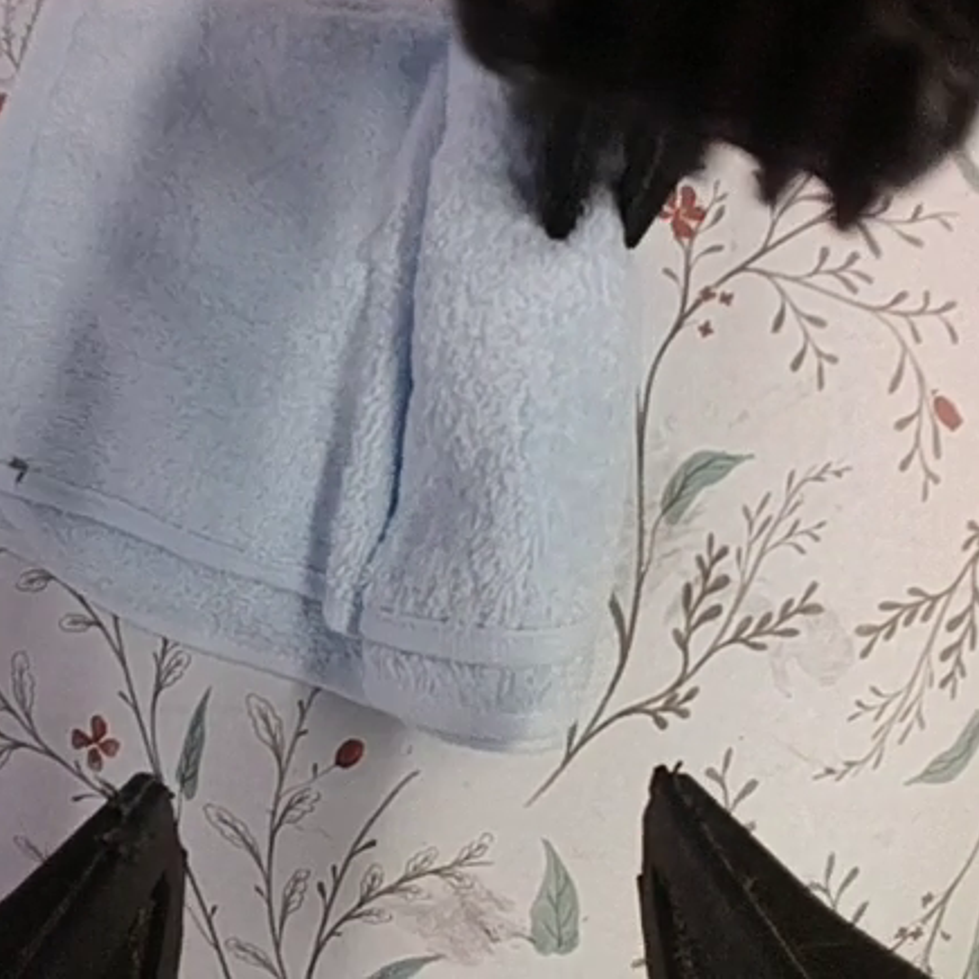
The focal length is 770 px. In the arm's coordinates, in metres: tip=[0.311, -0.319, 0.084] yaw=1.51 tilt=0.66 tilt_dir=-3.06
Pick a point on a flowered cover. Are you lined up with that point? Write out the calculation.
Flowered cover: at (869, 617)
Going straight down, the gripper lands at: (437, 751)
Gap right in the picture ≈ 0.106 m
Gap up in the picture ≈ 0.018 m
Picture right, in the arm's axes = (cos(yaw), sin(yaw)) = (cos(1.51), sin(1.51)) = (0.061, 0.998)
Picture up, in the arm's axes = (-sin(yaw), cos(yaw)) = (-0.998, 0.061)
Move = gap right × picture right + gap up × picture up = 0.106 × (0.061, 0.998) + 0.018 × (-0.998, 0.061) = (-0.011, 0.107) m
Goal = tip + move = (0.311, -0.319) + (-0.011, 0.107) = (0.300, -0.212) m
Length of the move = √((-0.011)² + 0.107²) = 0.108 m
Lined up (within 0.02 m)? 0.108 ≥ 0.02, so no
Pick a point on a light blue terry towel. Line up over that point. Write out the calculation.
Light blue terry towel: at (273, 376)
Going straight down, the gripper lands at: (437, 751)
Gap right in the picture ≈ -0.039 m
Gap up in the picture ≈ 0.080 m
Picture right, in the arm's axes = (cos(yaw), sin(yaw)) = (cos(1.51), sin(1.51)) = (0.061, 0.998)
Picture up, in the arm's axes = (-sin(yaw), cos(yaw)) = (-0.998, 0.061)
Move = gap right × picture right + gap up × picture up = -0.039 × (0.061, 0.998) + 0.080 × (-0.998, 0.061) = (-0.082, -0.034) m
Goal = tip + move = (0.311, -0.319) + (-0.082, -0.034) = (0.229, -0.353) m
Length of the move = √((-0.082)² + (-0.034)²) = 0.089 m
Lined up already (within 0.02 m)? 0.089 ≥ 0.02, so no
